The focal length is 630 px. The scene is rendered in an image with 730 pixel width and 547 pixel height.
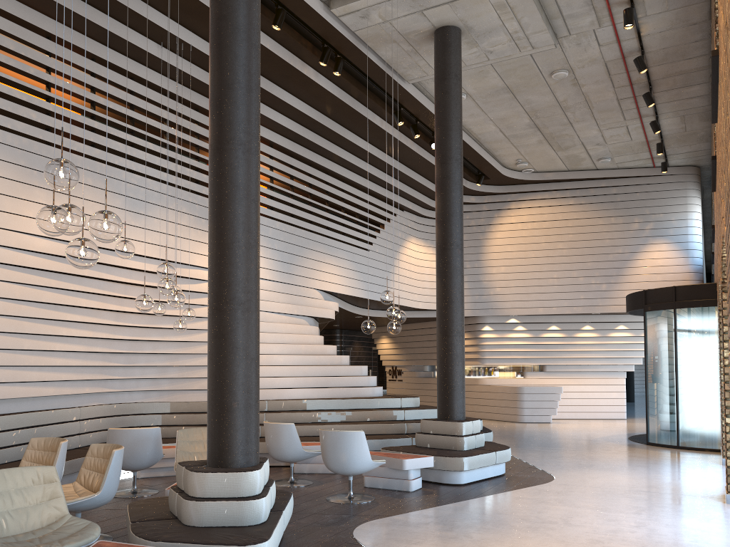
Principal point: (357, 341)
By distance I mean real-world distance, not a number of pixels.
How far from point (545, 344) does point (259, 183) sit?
44.2ft

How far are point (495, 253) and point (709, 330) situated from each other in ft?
21.1

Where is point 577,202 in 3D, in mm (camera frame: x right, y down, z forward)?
(5393, -3416, 15452)

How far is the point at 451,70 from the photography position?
8434mm

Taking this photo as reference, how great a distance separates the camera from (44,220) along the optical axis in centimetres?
334

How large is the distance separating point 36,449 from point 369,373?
15.5 m

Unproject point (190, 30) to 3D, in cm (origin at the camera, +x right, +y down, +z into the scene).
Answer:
(-216, -402, 811)

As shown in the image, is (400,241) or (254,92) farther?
(400,241)

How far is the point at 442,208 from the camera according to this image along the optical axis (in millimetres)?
8395

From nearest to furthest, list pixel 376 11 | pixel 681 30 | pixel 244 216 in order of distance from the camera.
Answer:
pixel 244 216 → pixel 376 11 → pixel 681 30

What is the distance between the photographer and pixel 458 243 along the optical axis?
27.4ft

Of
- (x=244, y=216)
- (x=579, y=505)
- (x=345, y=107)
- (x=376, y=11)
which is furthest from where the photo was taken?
(x=345, y=107)

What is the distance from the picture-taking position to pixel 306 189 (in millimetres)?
11650

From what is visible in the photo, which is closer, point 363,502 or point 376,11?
point 363,502

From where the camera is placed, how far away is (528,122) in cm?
1221

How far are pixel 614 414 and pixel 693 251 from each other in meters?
4.59

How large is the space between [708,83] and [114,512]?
11114mm

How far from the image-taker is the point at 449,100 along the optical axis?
8.41 metres

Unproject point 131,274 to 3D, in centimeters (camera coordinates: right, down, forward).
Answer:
(-295, -87, 821)

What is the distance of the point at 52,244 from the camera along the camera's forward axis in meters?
7.10

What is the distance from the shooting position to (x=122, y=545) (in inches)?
146

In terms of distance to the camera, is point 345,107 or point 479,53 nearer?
point 479,53

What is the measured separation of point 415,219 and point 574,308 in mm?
4473
